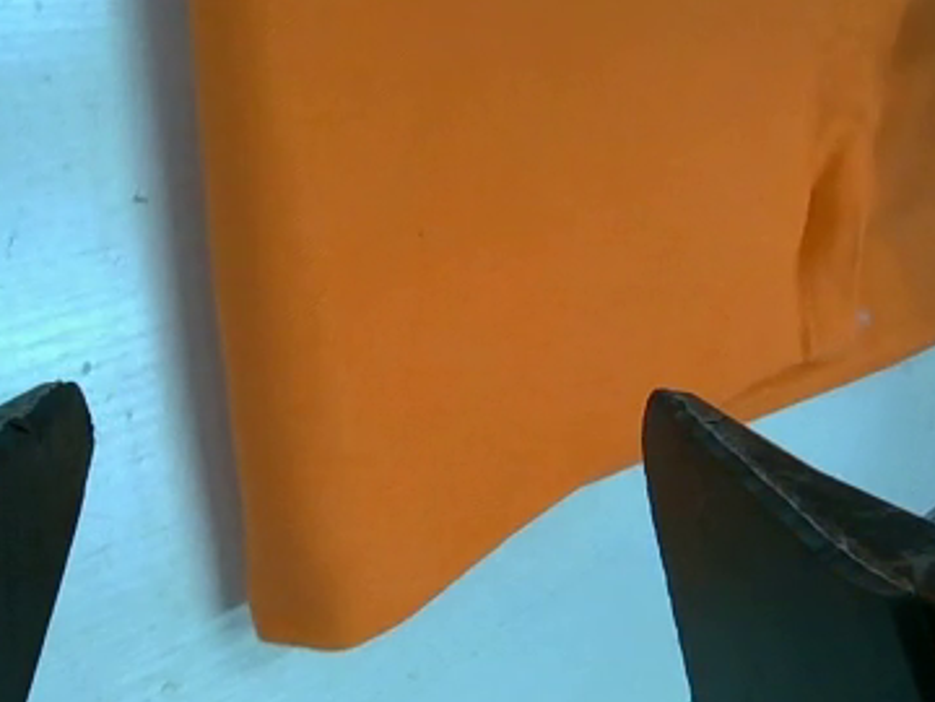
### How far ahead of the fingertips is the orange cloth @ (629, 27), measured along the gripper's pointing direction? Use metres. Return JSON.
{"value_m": 0.190}

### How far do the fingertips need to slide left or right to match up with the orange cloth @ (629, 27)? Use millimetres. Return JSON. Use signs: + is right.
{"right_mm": 77}

